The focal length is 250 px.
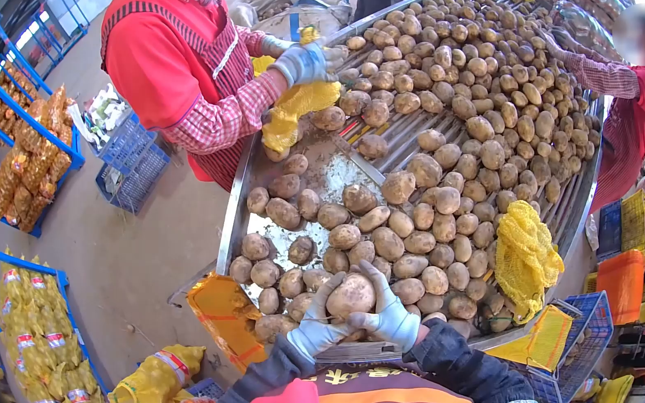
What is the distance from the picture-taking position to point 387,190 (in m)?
0.55

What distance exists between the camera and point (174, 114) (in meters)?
0.29

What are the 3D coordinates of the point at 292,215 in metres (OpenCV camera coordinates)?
(-0.067, 0.031, 0.561)

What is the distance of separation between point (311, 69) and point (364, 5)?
1365mm

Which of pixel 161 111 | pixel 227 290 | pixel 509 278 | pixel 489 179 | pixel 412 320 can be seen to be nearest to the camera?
pixel 161 111

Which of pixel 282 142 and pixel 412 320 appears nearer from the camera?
pixel 412 320

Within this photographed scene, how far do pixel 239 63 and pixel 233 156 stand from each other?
22.9cm

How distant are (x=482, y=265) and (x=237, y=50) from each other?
27.76 inches

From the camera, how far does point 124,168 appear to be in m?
1.20

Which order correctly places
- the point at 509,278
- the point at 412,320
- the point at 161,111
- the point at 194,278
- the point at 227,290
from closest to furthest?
the point at 161,111 → the point at 412,320 → the point at 509,278 → the point at 194,278 → the point at 227,290

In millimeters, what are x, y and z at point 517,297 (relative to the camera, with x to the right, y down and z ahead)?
(410, 209, 382)

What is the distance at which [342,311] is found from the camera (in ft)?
1.12

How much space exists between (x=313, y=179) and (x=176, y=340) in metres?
1.45

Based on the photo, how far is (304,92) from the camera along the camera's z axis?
0.49 meters

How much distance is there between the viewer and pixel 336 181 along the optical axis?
2.031ft

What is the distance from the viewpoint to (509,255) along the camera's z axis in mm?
437

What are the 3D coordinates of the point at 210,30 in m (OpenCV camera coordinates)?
(-0.205, -0.308, 0.344)

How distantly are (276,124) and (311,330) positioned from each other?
1.324 ft

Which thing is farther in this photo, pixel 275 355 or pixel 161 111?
pixel 275 355

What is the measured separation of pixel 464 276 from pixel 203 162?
66.5 cm

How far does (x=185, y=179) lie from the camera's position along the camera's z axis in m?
1.50

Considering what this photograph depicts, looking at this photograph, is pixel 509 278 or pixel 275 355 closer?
pixel 275 355

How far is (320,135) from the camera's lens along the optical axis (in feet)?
2.12
